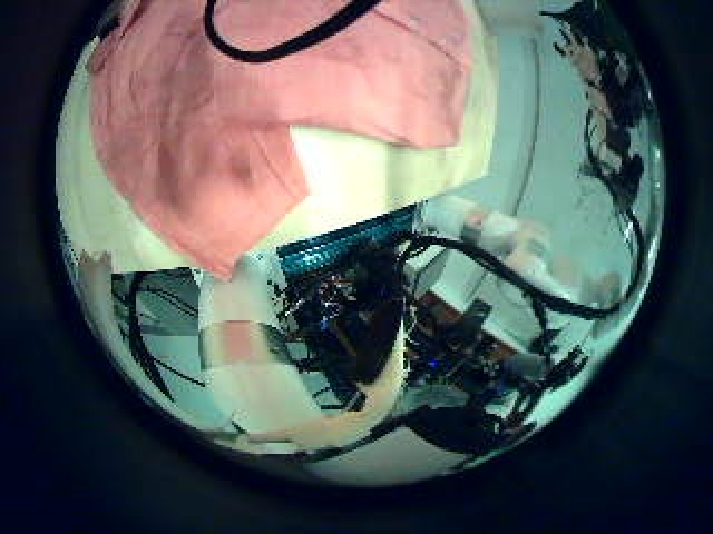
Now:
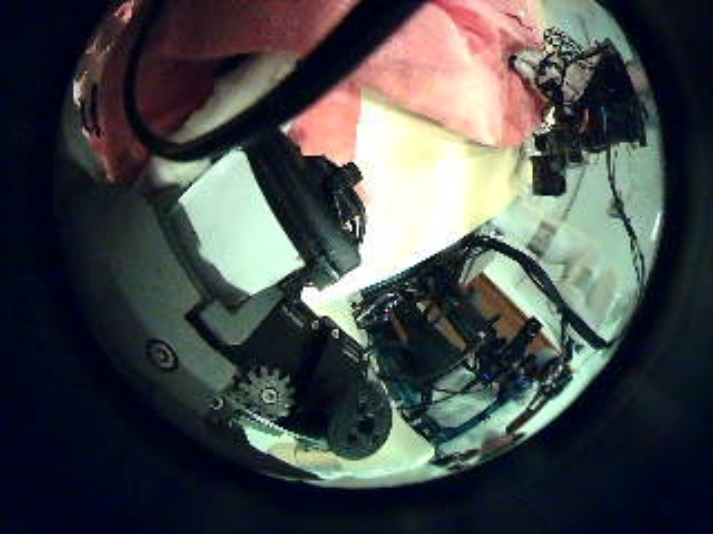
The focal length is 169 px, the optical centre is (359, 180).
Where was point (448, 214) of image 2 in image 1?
[360, 176]
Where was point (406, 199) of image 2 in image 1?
[313, 142]
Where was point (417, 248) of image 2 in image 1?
[331, 206]
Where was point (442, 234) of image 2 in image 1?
[357, 199]
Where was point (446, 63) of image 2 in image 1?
[352, 47]
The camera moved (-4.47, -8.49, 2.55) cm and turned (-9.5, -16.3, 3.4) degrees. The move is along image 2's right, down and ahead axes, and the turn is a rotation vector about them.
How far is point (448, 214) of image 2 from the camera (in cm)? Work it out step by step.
Same point in image 1: (360, 176)
Lens distortion: too large to triangulate
Depth by eye ≈ 18.6 cm
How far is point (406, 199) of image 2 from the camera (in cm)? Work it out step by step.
Same point in image 1: (313, 142)
Lens distortion: small
With the camera's turn undone = (313, 142) rotated by (9.5, 16.3, -3.4) degrees = (358, 115)
Disparity in y = 115 − 199 = -84 px
Pixels from centre = 115 − 180 = -65 px
Depth = (focal length × move down − pixels from centre × move ahead) ÷ disparity = (169 × (-8.49) − (-65) × 2.55) ÷ (-84) = (-1434.81 − (-165.75)) ÷ (-84) = -1269.06 ÷ (-84) = 15.1 cm
